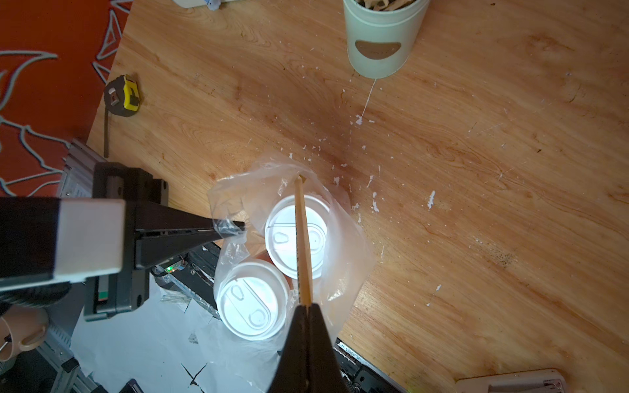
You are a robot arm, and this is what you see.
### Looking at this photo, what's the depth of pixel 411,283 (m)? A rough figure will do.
0.38 m

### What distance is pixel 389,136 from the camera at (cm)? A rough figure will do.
38 cm

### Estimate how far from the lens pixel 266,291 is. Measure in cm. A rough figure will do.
25 cm

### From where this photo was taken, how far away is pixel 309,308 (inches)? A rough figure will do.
3 in

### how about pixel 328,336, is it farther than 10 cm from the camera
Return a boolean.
false

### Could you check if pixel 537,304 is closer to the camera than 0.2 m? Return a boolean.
false

